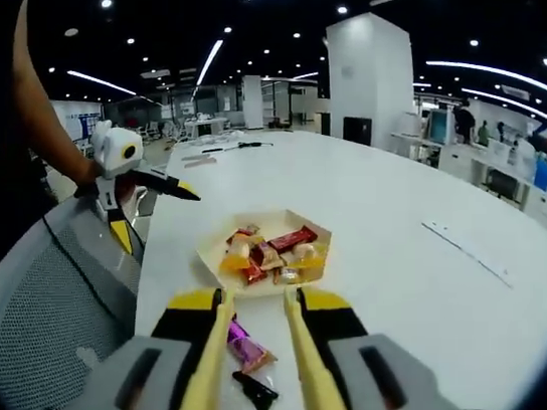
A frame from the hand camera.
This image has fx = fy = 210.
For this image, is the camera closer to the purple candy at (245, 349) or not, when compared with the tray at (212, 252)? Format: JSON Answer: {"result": true}
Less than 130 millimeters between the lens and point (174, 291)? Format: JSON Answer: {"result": false}
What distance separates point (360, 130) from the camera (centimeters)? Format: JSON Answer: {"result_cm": 260.7}
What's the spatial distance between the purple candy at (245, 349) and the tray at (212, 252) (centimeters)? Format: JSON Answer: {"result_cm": 18.5}
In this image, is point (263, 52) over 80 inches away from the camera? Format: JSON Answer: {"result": true}
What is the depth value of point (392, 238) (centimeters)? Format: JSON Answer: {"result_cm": 37.2}
